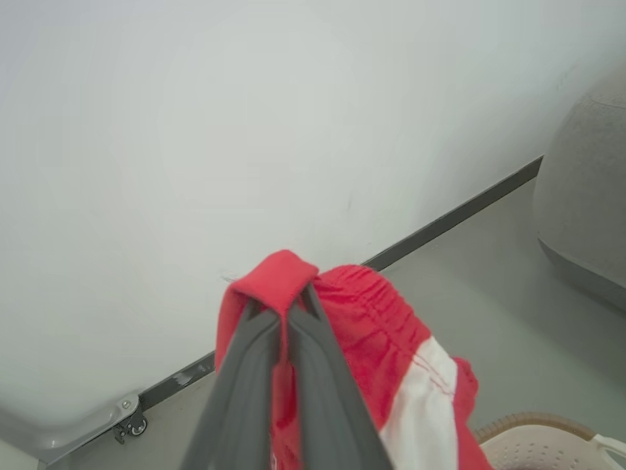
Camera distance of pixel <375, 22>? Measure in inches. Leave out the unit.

20

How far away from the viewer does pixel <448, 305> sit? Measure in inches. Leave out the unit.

26

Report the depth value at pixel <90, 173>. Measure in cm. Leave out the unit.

44

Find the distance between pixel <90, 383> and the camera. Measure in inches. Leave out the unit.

23

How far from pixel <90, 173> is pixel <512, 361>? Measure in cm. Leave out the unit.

74

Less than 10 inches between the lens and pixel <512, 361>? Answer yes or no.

No.

